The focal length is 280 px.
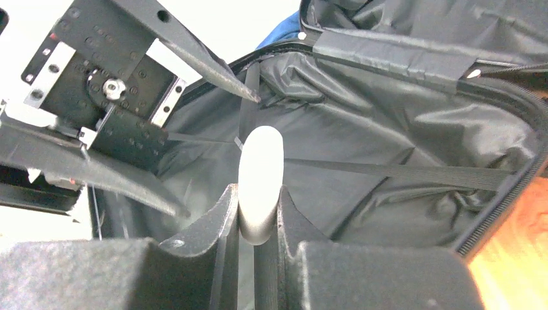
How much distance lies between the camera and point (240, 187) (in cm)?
11.8

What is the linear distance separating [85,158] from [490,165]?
0.309m

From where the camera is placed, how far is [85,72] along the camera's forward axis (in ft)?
0.618

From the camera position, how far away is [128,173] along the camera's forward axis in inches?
7.51

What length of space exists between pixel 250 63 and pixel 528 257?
1.487 feet

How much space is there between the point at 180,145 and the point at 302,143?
21.4 cm

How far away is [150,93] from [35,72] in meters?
0.069

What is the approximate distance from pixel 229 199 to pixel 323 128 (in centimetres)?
32.9

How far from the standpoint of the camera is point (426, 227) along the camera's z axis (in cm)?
27.1

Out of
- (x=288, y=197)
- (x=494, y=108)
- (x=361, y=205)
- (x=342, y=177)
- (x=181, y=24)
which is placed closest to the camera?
(x=288, y=197)

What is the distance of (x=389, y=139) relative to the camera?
1.166ft

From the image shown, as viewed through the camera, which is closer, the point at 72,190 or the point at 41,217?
the point at 41,217

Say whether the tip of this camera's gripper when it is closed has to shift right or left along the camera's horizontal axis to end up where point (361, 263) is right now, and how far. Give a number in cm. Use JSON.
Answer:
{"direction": "right", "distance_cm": 1.6}

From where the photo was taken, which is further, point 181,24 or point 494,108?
point 494,108

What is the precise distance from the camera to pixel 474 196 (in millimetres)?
259

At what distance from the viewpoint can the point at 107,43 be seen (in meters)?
0.182

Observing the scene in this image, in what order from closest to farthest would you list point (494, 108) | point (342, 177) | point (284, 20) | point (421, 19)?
point (494, 108) < point (342, 177) < point (421, 19) < point (284, 20)

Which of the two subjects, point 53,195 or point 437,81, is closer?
point 437,81

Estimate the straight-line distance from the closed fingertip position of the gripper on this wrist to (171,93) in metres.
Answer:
0.123

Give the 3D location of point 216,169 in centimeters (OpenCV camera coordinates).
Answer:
(-8.9, 2.6, 44.7)

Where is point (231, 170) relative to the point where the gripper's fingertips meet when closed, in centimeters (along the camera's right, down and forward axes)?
(-5.7, 0.7, 28.5)

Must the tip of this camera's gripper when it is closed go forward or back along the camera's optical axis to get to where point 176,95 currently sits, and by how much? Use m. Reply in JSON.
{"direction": "forward", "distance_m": 0.075}

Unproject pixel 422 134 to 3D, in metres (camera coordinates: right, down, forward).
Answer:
(0.170, -0.022, 0.311)

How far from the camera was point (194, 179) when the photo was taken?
451 millimetres

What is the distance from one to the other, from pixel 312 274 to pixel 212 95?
0.451 m

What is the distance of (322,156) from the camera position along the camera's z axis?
39.3 centimetres

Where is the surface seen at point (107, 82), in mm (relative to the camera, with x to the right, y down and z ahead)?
(-115, -50, 194)
